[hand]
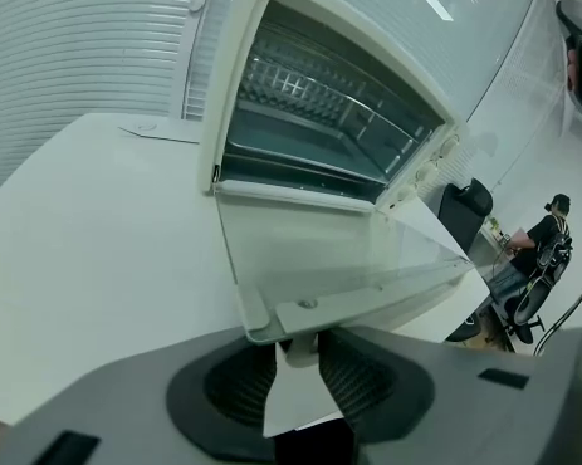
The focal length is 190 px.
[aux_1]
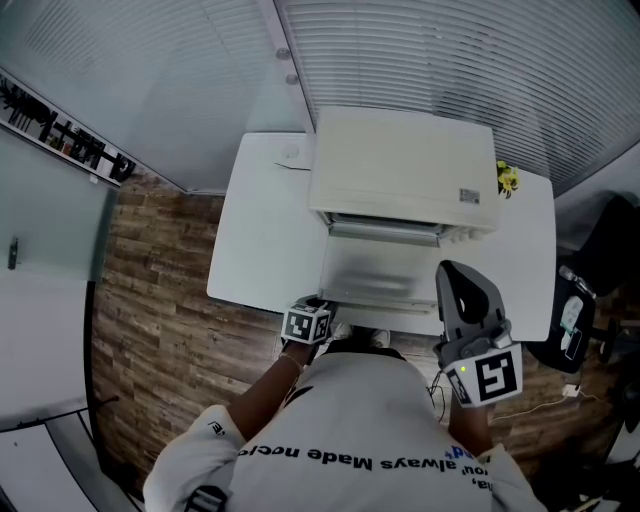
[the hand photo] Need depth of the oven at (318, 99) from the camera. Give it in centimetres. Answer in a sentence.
The estimated depth of the oven at (318, 99) from the camera is 39.7 centimeters.
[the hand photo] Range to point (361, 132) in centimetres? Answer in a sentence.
The camera sees point (361, 132) at a depth of 41.6 centimeters.
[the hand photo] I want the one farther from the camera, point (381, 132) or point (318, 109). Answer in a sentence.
Comparing point (381, 132) with point (318, 109), the object at greater depth is point (318, 109).
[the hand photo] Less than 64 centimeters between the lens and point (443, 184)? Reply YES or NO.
NO
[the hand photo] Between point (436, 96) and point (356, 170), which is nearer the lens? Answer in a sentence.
Weighing point (356, 170) against point (436, 96) for camera distance, the nearer is point (436, 96).
